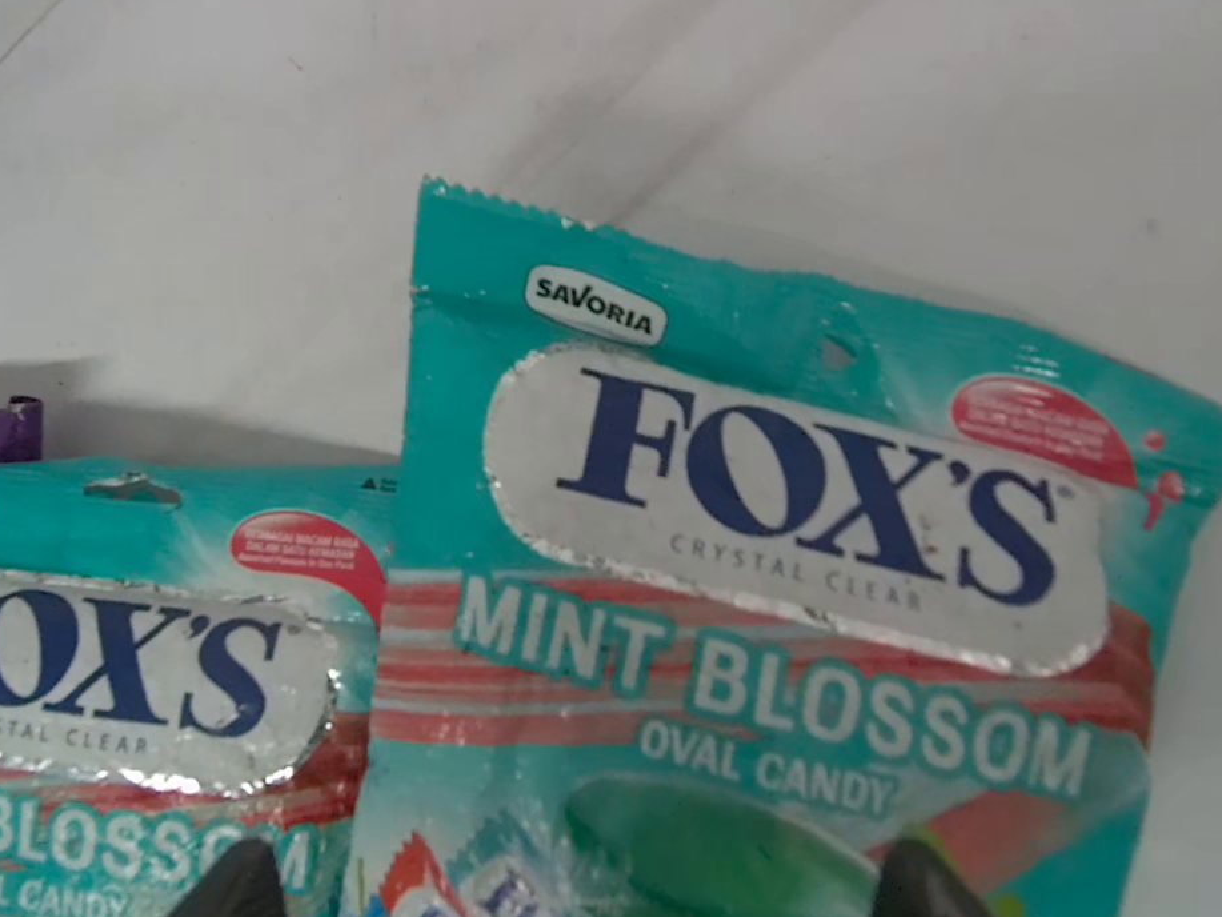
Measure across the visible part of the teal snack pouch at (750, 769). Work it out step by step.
Real span ≈ 11.7 cm
Opposite edges: (377, 681), (1130, 860)
Apparent span = √((1130 − 377)² + (860 − 681)²) = 774 px
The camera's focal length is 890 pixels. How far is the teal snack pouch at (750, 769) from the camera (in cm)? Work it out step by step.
Distance = focal length × real span ÷ apparent span = 890 × 11.7 ÷ 774 = 13.5 cm
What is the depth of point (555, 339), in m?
0.15
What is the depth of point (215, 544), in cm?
17.1
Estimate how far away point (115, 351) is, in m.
0.20
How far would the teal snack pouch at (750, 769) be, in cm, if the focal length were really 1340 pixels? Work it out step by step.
Distance = focal length × real span ÷ apparent span = 1340 × 11.7 ÷ 774 = 20.3 cm
